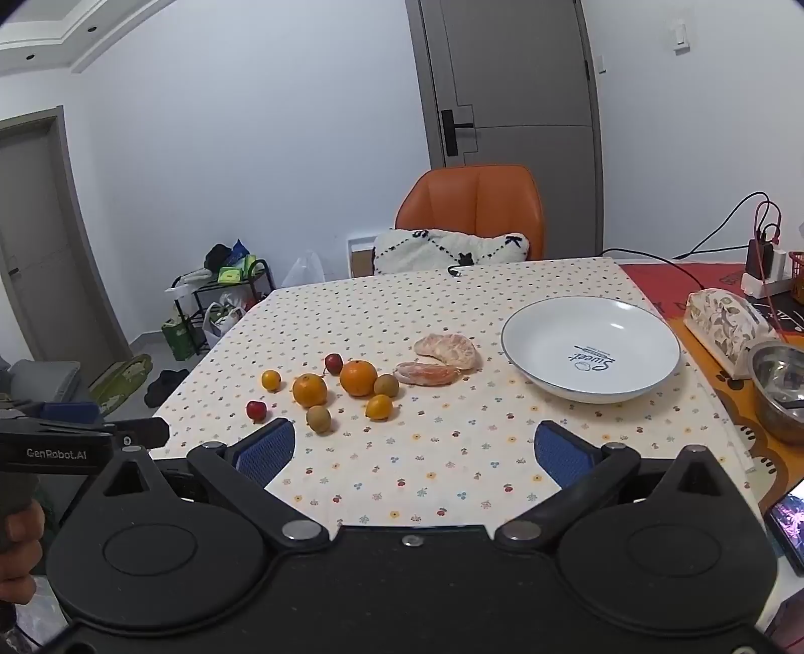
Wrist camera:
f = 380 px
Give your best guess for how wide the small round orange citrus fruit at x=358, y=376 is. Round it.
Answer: 4cm.
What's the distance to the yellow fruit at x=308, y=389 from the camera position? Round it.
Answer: 40cm.
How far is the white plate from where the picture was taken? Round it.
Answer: 42cm.
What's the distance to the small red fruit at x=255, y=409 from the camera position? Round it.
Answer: 39cm.
